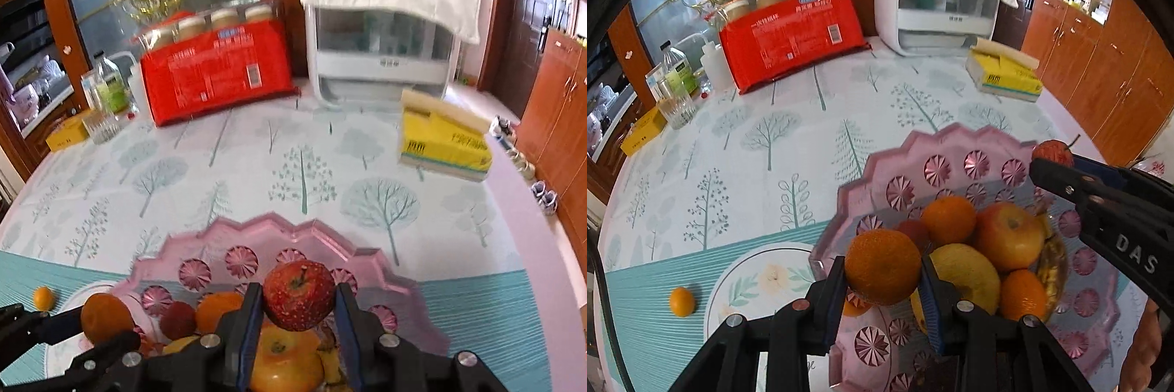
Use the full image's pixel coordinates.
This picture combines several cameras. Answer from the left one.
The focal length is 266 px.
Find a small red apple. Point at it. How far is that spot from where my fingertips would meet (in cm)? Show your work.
Where the fingertips would meet: pixel (300, 293), depth ≈ 12.9 cm
Small red apple: pixel (299, 294), depth ≈ 10.2 cm
Forward = object depth - fingertip depth = 10.2 - 12.9 = -2.7 cm
Right of the fingertips ≈ -0.1 cm
Down from the fingertips ≈ -0.7 cm
Distance = √(forward² + right² + down²) = √((-2.7)² + (-0.1)² + (-0.7)²) = 2.8 cm
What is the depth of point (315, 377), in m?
0.146
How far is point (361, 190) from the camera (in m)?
0.321
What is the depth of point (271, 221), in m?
0.211
